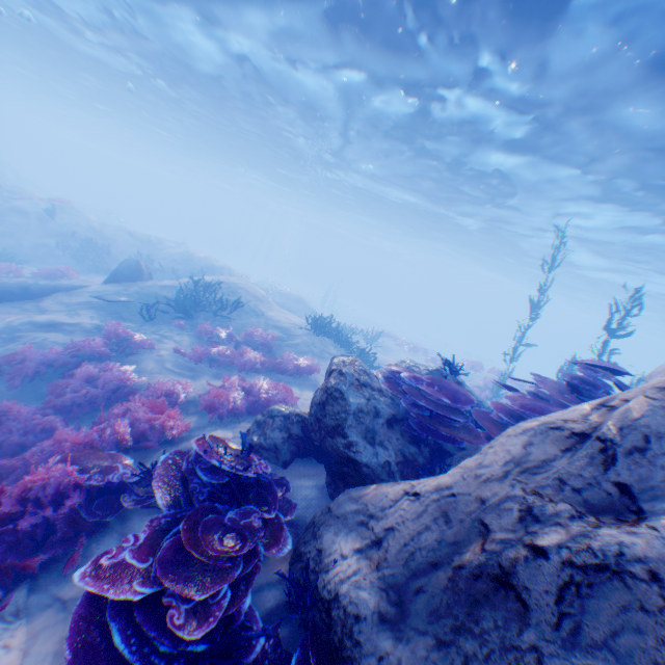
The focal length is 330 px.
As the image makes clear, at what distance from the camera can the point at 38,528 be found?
379 cm

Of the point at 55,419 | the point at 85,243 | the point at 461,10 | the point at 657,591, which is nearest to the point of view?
the point at 657,591

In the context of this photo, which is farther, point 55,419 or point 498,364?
point 498,364

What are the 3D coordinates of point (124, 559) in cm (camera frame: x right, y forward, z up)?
(-179, 286, -195)

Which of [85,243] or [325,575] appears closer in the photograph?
[325,575]

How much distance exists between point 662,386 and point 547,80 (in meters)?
11.4

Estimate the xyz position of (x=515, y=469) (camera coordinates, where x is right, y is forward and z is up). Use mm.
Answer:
(1724, 3125, -1284)

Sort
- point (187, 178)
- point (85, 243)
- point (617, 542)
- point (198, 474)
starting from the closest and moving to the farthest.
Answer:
point (617, 542) → point (198, 474) → point (85, 243) → point (187, 178)

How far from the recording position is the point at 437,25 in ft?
31.2

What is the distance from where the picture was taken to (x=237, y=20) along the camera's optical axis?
1248 centimetres

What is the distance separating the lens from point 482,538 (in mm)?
2785

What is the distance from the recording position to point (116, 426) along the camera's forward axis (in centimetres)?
568

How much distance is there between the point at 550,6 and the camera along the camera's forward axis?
7.85 metres

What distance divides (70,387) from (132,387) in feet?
3.96

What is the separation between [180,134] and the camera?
33875 mm

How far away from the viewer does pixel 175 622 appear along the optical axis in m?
2.43

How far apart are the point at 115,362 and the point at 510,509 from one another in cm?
889

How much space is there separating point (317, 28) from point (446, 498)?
48.0 ft

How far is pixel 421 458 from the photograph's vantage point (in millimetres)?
4934

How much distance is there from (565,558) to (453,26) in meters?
12.5

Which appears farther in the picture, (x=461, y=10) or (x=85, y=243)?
(x=85, y=243)

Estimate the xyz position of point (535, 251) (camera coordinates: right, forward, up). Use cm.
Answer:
(1828, 2992, 725)

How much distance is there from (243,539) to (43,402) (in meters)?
6.88
